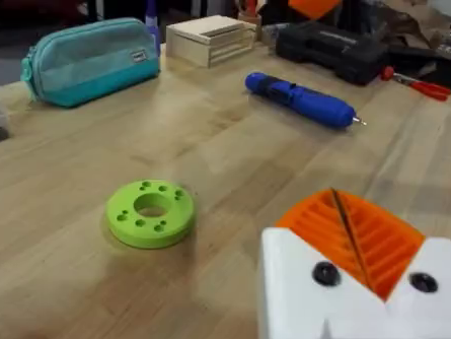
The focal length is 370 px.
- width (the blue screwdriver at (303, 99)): 4 centimeters.
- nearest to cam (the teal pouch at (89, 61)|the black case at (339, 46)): The teal pouch.
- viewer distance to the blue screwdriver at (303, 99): 63 centimeters.
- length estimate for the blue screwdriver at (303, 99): 21 centimeters.
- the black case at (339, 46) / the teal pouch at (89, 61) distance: 52 centimeters.
